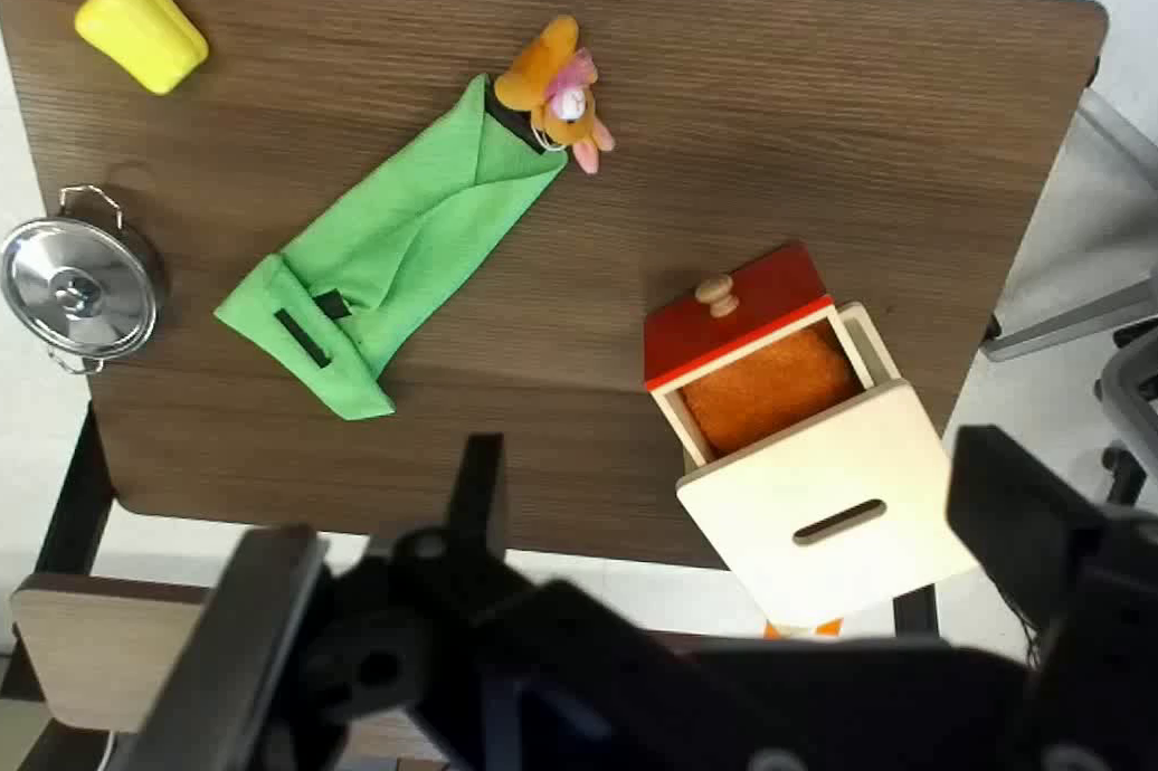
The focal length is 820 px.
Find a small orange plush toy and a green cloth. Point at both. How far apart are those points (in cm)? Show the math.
Small orange plush toy: pixel (551, 76), depth ≈ 44.5 cm
Green cloth: pixel (401, 238), depth ≈ 51.6 cm
Gap across the image ≈ 12.4 cm
Depth gap = 51.6 - 44.5 = 7.1 cm
Straight-line distance = sqrt(gap across the image^2 + depth gap^2) = sqrt(12.4^2 + 7.1^2) = 14.3 cm
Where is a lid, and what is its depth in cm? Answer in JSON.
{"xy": [74, 281], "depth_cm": 52.1}
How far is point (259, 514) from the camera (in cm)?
67.0
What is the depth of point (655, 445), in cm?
62.2
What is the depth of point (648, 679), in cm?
8.2
